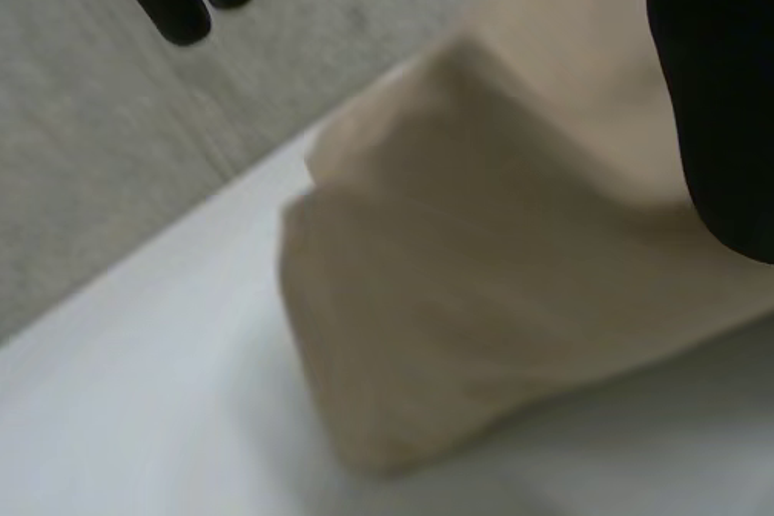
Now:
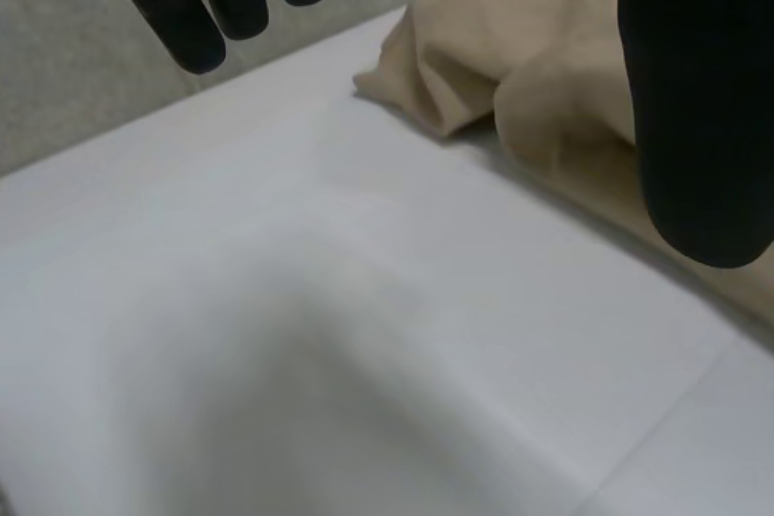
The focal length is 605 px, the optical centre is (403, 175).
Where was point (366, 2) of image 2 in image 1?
[382, 55]
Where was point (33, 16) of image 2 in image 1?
[59, 141]
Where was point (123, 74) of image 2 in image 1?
[156, 178]
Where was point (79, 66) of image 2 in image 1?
[111, 180]
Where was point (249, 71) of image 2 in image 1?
[280, 148]
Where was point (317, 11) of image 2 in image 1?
[335, 73]
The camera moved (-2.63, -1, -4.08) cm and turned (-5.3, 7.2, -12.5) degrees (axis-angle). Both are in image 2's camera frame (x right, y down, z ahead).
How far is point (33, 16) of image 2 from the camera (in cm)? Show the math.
Same point in image 1: (59, 141)
Lens distortion: small
Corrected for the turn = (59, 141) rotated by (5.3, -7.2, 12.5) degrees = (-32, -11)
Disparity in x = -32 - 33 = -65 px
Pixels from centre = -32 - 403 = -435 px
Depth = (focal length × move right - pixels from centre × move ahead) / disparity = (605 × (-2.63) - (-435) × (-4.08)) / (-65) = (-1591.15 - 1774.8) / (-65) = -3365.95 / (-65) = 51.8 cm
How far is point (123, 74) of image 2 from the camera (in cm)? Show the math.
Same point in image 1: (156, 178)
Lens distortion: small
Corrected for the turn = (156, 178) rotated by (5.3, -7.2, 12.5) degrees = (72, 55)
Disparity in x = 72 - 123 = -51 px
Pixels from centre = 72 - 403 = -331 px
Depth = (focal length × move right - pixels from centre × move ahead) / disparity = (605 × (-2.63) - (-331) × (-4.08)) / (-51) = (-1591.15 - 1350.48) / (-51) = -2941.63 / (-51) = 57.7 cm
